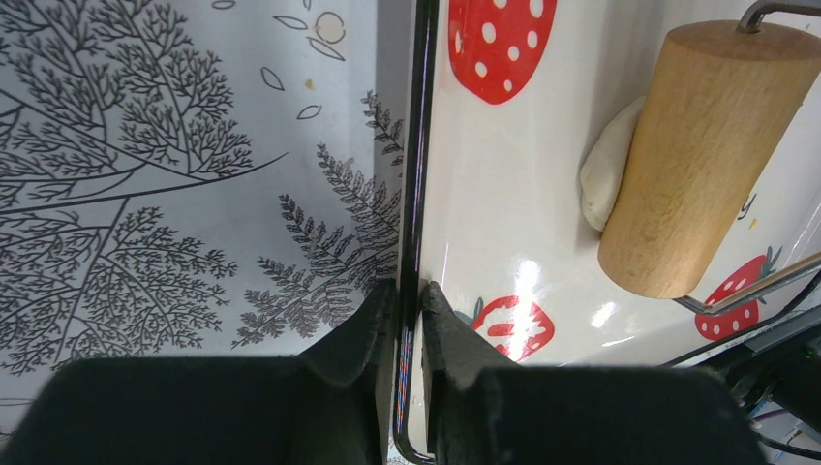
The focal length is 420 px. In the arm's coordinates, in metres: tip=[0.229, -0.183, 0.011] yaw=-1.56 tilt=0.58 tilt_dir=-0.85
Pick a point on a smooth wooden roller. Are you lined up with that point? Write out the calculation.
Smooth wooden roller: at (697, 155)
Where the gripper would land: (406, 289)
Offset right in the picture ≈ 0.090 m
Offset up in the picture ≈ 0.047 m
Picture right, in the arm's axes = (cos(yaw), sin(yaw)) = (cos(-1.56), sin(-1.56)) = (0.011, -1.000)
Picture up, in the arm's axes = (-sin(yaw), cos(yaw)) = (1.000, 0.011)
Move = offset right · picture right + offset up · picture up = 0.090 · (0.011, -1.000) + 0.047 · (1.000, 0.011) = (0.048, -0.089) m
New position = tip + move = (0.229, -0.183) + (0.048, -0.089) = (0.277, -0.272) m
Distance to move = √(0.048² + (-0.089)²) = 0.101 m
Lined up (within 0.02 m)? 0.101 ≥ 0.02, so no
